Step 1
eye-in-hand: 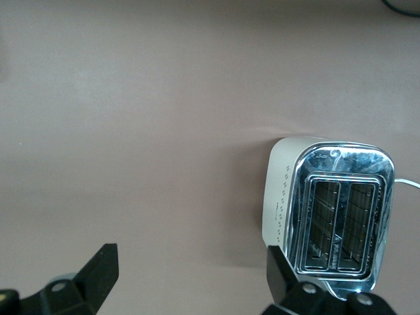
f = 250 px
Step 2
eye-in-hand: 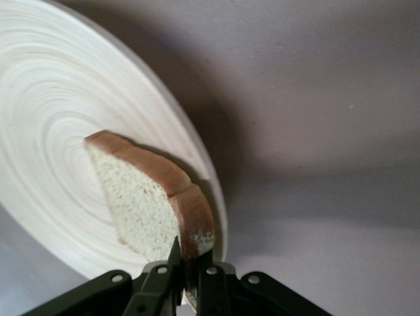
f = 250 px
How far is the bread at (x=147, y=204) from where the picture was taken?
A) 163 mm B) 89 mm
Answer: A
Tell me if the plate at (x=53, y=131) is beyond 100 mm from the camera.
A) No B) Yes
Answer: B
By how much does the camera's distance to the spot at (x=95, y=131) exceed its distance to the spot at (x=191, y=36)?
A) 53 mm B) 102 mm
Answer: A
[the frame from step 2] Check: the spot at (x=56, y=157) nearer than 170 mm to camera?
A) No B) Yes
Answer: A
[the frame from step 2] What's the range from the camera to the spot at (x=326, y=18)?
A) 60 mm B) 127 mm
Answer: B
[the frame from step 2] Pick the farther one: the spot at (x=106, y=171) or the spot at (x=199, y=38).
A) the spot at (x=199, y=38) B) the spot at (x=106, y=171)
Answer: B
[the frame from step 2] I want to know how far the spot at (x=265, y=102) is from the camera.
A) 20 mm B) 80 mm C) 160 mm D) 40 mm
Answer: C
